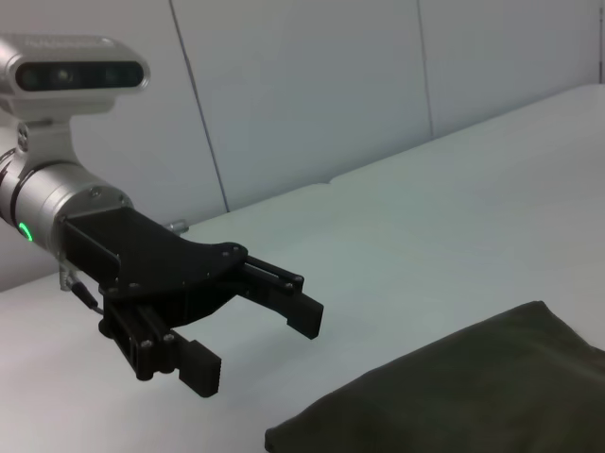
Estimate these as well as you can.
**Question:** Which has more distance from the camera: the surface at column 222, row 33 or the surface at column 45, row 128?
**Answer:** surface at column 222, row 33

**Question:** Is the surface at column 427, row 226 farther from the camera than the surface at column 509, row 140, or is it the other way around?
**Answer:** surface at column 509, row 140

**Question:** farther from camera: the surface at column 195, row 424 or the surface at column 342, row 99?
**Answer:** surface at column 342, row 99

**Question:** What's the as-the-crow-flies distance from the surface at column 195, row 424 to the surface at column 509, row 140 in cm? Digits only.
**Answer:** 68.5

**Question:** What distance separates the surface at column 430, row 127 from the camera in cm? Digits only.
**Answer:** 101.7

